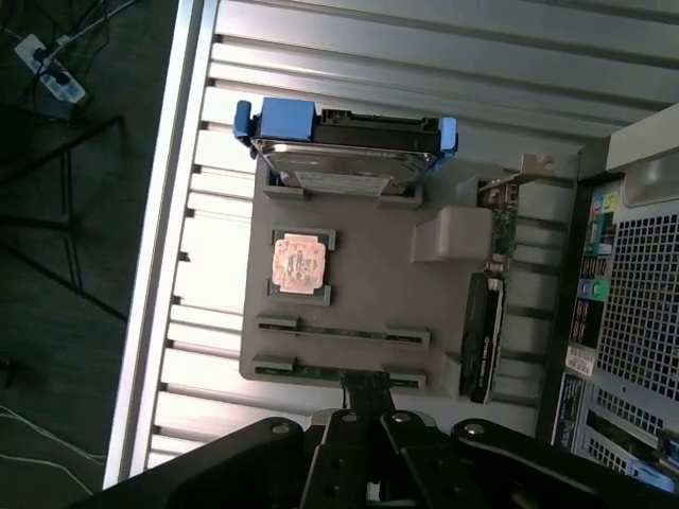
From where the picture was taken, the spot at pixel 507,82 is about 372 millimeters away.
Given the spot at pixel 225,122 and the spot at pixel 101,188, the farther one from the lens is the spot at pixel 101,188.
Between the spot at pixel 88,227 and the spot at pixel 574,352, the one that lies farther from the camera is the spot at pixel 88,227.
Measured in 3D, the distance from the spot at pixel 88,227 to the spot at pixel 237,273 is 1064 millimeters.
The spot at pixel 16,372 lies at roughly 1240 millimeters from the camera.
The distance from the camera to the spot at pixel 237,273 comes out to 375 millimeters.
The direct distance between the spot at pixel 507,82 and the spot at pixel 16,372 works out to 1501 millimeters.
